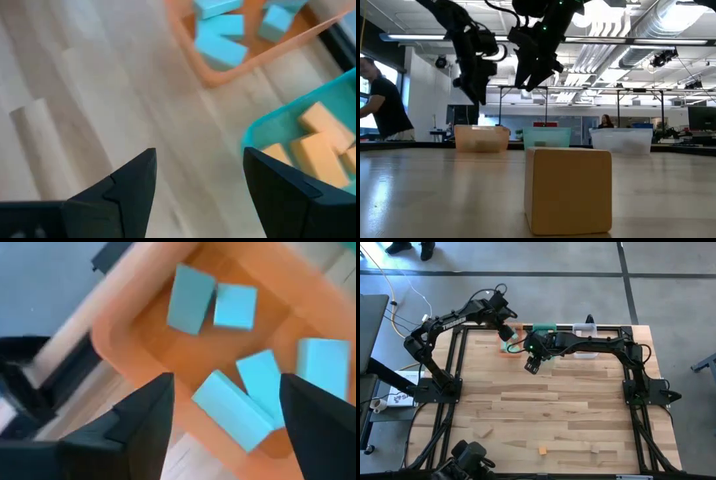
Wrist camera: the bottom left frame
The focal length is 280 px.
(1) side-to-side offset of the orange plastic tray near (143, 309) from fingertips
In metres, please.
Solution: Left by 0.06 metres.
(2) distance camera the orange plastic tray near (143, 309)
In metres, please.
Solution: About 0.24 metres.
